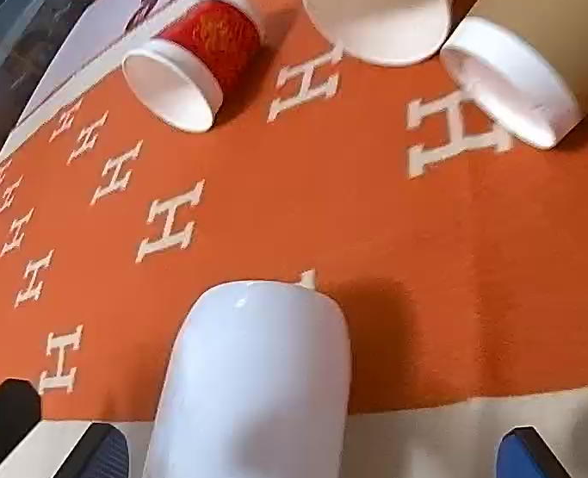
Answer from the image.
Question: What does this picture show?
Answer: It shows a smooth white cup-like object and several other cups lying on an orange cloth patterned with cream letter H's, with gripper fingers at the lower edges.

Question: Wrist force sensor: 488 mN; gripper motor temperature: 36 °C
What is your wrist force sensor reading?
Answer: My wrist force sensor reads 488 mN.

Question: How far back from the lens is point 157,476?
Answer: Around 14.1 cm

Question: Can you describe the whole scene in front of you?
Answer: An orange cloth with a cream H pattern and a cream border covers the surface below me. A glossy white, rounded cup-like object is in the foreground between my open fingers. Further back are a red cup with a white rim lying on its side, a pale cup partly cut off by the top edge, and a tan one with a white rim.

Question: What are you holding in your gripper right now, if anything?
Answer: Nothing, as far as I can see

